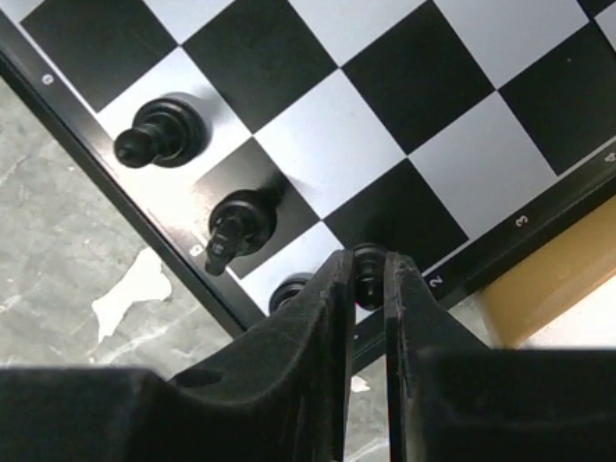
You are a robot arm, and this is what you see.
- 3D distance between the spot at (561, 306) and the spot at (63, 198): 6 inches
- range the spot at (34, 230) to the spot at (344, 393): 5 inches
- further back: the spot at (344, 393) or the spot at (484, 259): the spot at (484, 259)
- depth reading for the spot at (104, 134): 7 inches
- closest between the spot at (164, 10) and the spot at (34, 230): the spot at (164, 10)
